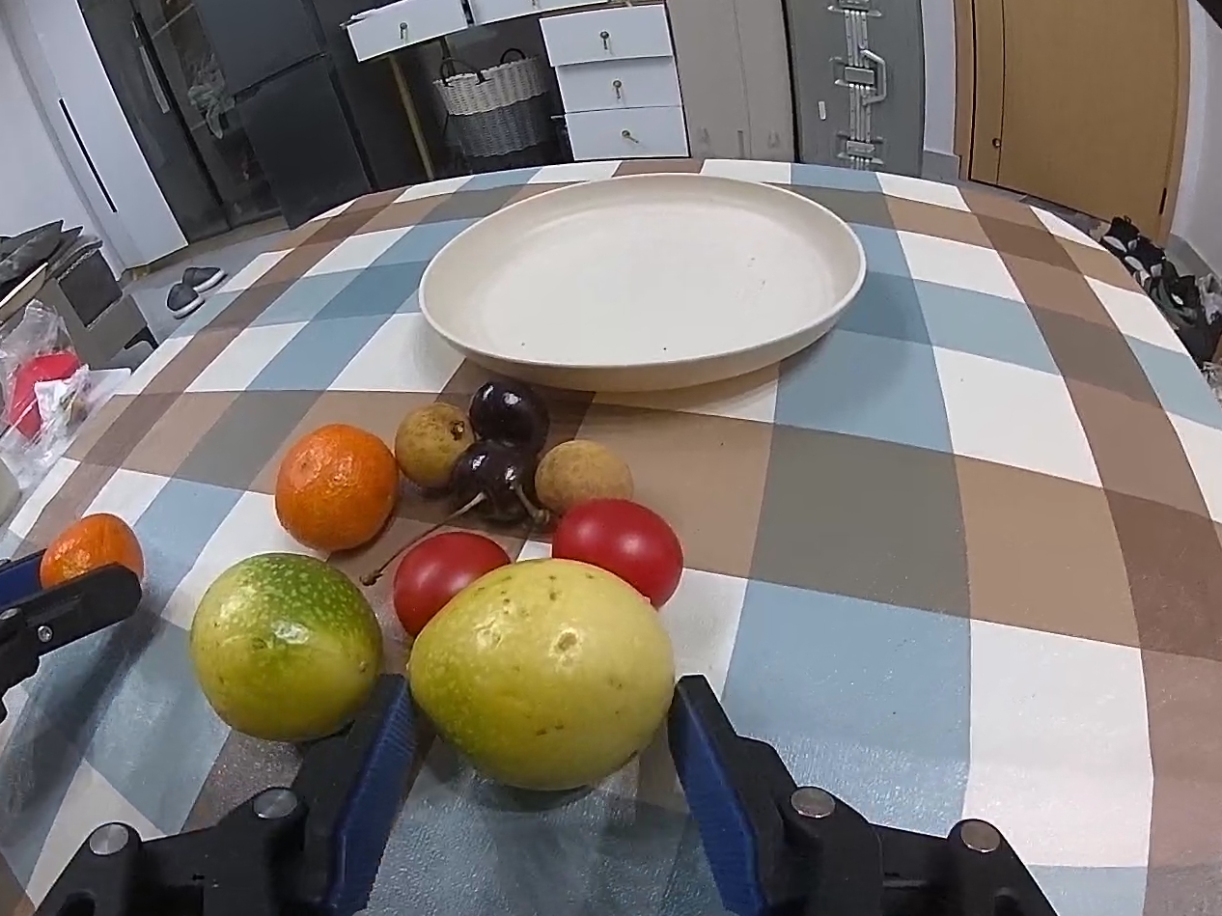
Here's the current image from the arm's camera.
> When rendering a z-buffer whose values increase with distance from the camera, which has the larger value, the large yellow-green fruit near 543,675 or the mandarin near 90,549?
the mandarin
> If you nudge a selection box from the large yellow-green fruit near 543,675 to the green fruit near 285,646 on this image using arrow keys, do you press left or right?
left
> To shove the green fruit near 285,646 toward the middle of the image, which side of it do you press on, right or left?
left
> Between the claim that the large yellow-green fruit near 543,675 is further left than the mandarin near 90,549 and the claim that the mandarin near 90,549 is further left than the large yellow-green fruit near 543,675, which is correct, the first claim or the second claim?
the second claim
